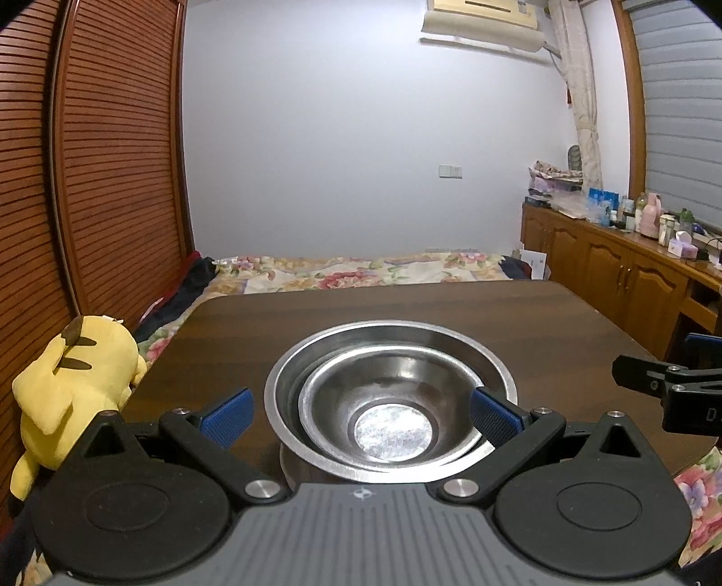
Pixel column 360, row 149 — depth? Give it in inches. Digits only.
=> 81.2
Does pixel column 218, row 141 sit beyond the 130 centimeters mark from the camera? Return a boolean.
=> True
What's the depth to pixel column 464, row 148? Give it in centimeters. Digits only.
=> 208.1
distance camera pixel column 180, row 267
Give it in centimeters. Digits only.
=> 127.9
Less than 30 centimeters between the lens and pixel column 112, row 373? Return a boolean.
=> False
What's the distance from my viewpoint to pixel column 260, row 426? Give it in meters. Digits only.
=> 0.288
